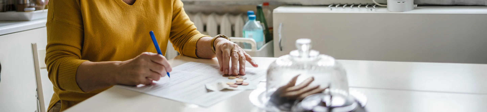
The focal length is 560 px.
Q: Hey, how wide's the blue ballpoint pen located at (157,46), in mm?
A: 10 millimetres.
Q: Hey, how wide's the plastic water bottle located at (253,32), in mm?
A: 88 millimetres.
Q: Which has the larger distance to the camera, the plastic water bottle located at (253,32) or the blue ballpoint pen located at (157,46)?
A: The plastic water bottle.
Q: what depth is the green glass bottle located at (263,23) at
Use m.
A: 2.560 metres.
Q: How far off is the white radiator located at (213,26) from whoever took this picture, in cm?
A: 274.0 centimetres.
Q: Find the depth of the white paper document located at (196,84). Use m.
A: 1.368 metres.
